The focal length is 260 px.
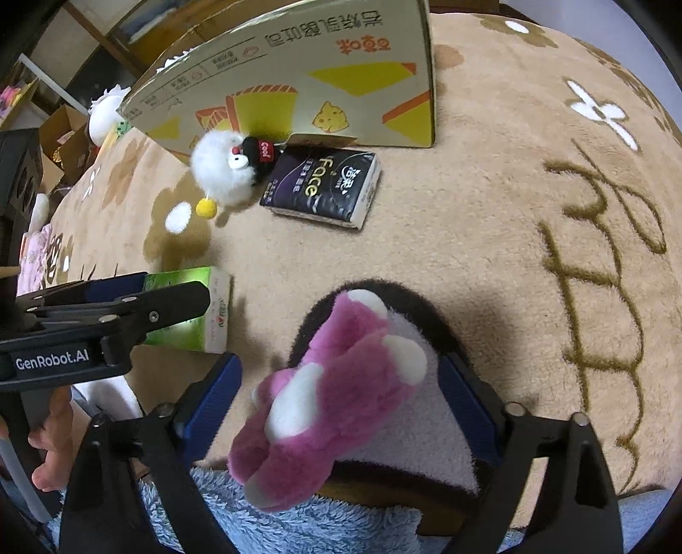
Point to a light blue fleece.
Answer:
(298, 524)

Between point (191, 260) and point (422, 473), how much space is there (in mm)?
220

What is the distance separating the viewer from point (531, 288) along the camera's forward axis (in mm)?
114

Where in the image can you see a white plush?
(104, 111)

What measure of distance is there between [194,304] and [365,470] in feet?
0.425

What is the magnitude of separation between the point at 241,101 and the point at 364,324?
15.4 cm

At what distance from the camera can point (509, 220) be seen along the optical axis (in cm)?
12.5

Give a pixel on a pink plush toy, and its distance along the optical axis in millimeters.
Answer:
[332,396], 84 millimeters

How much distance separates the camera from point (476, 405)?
72mm

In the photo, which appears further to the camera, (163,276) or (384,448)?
(163,276)

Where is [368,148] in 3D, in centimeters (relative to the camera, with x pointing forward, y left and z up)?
(16.3, -1.9, 9.2)

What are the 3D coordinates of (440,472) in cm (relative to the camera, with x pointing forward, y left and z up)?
(10.8, -5.5, -10.4)

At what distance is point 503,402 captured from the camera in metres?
0.069

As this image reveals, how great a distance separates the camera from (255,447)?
97 millimetres

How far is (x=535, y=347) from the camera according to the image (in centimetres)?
10.7

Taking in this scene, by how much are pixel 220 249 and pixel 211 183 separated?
0.051m

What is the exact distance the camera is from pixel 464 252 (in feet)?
0.429

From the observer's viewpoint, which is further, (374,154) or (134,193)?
(134,193)

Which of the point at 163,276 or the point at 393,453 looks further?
the point at 163,276

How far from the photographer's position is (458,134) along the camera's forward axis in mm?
146
